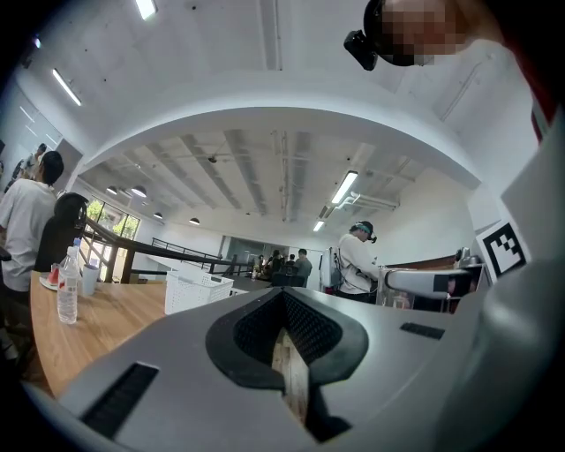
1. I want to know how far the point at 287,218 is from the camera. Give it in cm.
603 cm
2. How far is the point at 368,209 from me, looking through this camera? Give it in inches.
150 in
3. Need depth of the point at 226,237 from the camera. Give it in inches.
249 in
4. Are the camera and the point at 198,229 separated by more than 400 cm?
yes
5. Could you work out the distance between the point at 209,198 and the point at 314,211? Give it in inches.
195 in
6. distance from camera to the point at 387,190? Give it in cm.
281 cm
